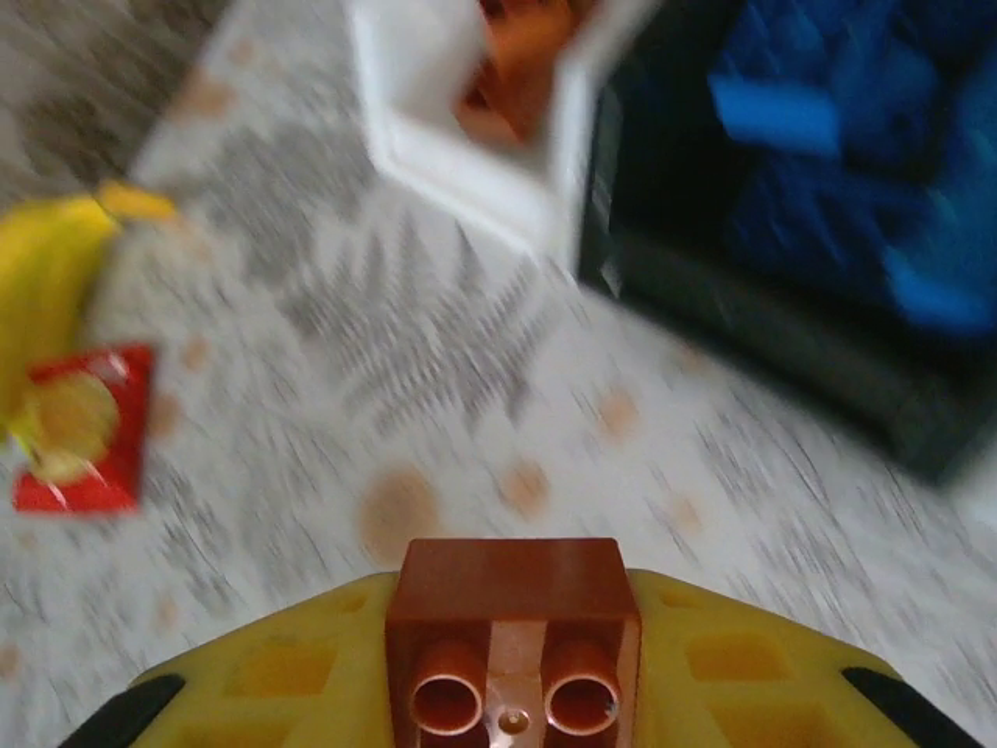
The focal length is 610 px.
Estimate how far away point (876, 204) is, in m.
0.168
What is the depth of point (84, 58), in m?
0.453
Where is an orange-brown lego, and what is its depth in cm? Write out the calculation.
Location: (514, 635)
Edges: (387, 643), (639, 643)
Span in pixels = 639 - 387 = 252 px
Physical span ~ 3.0 cm
Distance = focal length * physical span / span in pixels = 610 * 3.0 / 252 = 7.3 cm
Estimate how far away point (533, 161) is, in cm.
25.1
